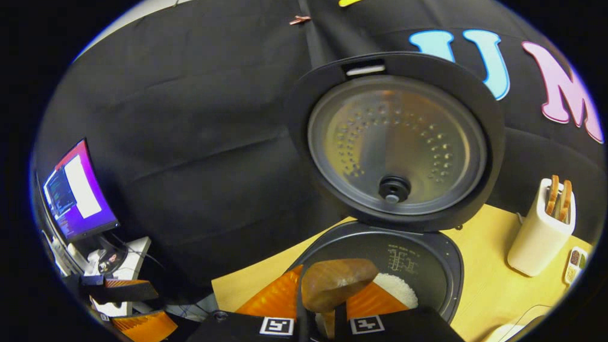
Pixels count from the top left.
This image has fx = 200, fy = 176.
How far away from the viewer does the rice cooker at column 415, row 254 sit? A rough figure will do. Approx. 216 mm.
depth from camera for the spot at pixel column 225, row 218
A rough figure will do. Approx. 772 mm.
whether the spot at pixel column 158, row 202 is farther from the viewer than the spot at pixel column 232, row 286
Reply YES or NO. YES.
